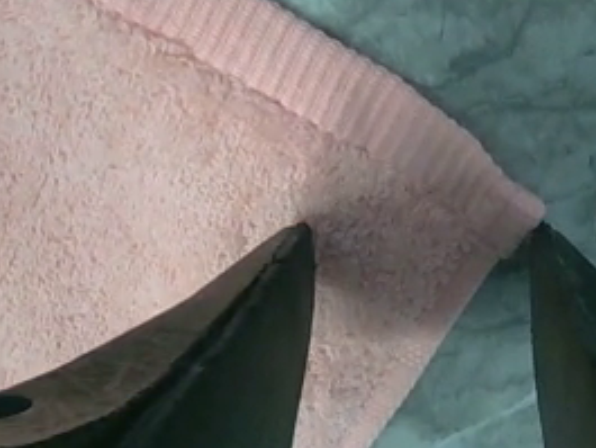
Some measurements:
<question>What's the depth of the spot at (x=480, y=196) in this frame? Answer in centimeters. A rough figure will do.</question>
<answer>The depth is 14 cm.</answer>
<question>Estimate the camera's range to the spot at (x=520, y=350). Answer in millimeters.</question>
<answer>Its depth is about 158 mm.</answer>
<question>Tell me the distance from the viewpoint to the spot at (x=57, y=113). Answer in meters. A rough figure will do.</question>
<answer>Roughly 0.15 m.</answer>
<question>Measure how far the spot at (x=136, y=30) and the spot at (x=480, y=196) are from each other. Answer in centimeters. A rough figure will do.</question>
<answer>6 cm</answer>
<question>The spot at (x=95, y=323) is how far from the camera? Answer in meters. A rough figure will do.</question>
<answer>The spot at (x=95, y=323) sits about 0.17 m away.</answer>
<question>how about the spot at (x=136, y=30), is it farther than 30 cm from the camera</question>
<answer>no</answer>
